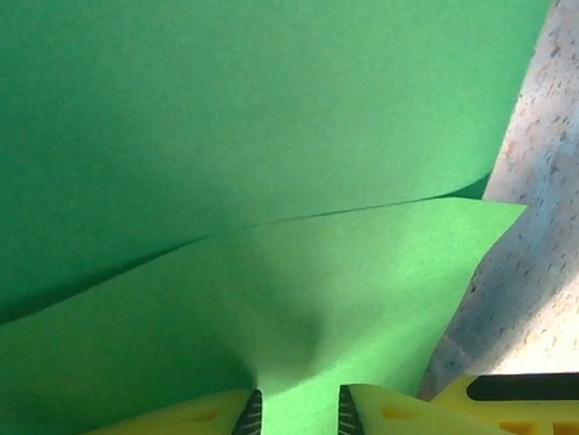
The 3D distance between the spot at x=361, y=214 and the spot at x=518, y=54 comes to 4 centimetres.
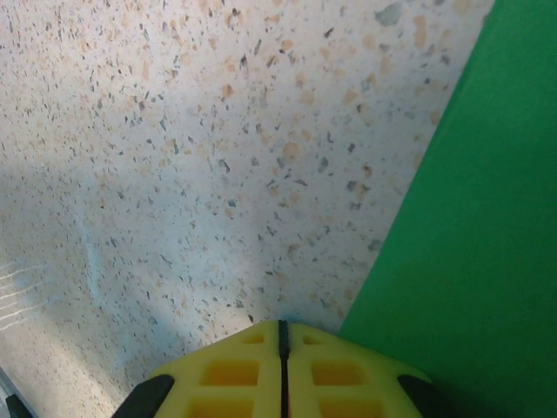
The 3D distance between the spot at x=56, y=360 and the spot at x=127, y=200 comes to 22 centimetres.
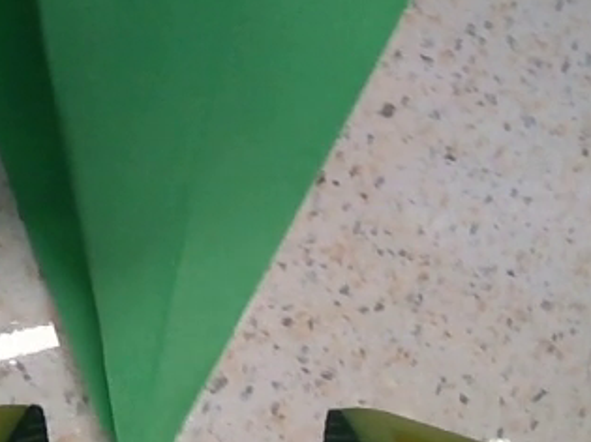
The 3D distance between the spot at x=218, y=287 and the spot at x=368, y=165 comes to 5 centimetres.
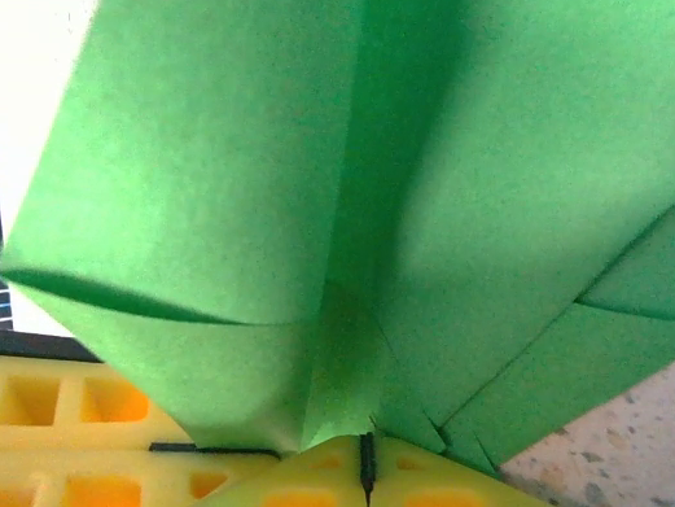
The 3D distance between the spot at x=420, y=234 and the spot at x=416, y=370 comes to 2 centimetres.
